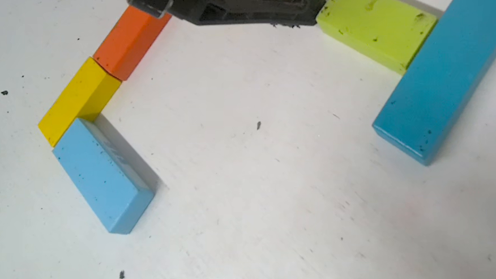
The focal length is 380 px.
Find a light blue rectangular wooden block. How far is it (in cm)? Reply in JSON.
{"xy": [434, 90], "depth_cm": 17.9}
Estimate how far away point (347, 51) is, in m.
0.220
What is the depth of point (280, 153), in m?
0.213
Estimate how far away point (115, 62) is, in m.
0.274
